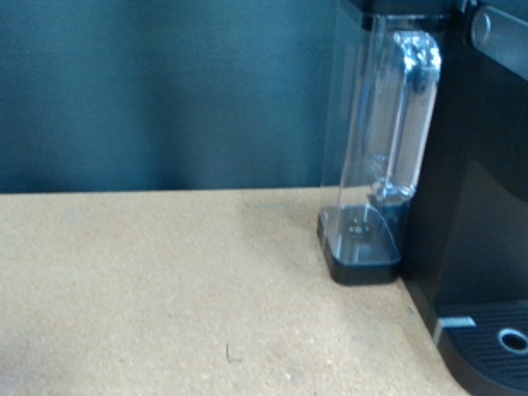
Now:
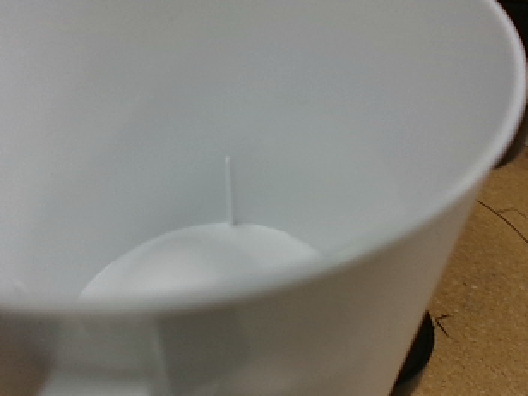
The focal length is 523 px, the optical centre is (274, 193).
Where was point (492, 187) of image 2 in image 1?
out of view
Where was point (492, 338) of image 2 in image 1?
out of view
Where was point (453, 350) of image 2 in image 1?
out of view
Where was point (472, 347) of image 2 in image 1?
out of view
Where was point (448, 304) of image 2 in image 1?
out of view
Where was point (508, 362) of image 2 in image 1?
out of view
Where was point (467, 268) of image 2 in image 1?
out of view
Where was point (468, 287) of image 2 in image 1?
out of view
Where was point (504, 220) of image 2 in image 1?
out of view
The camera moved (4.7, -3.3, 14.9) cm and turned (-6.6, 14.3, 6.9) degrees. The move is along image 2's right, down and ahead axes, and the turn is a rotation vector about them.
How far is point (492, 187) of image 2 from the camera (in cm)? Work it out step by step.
In image 1: out of view, so can't triangulate
Estimated depth ≈ 57.1 cm
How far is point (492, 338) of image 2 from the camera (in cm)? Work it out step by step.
In image 1: out of view, so can't triangulate
Estimated depth ≈ 40.7 cm
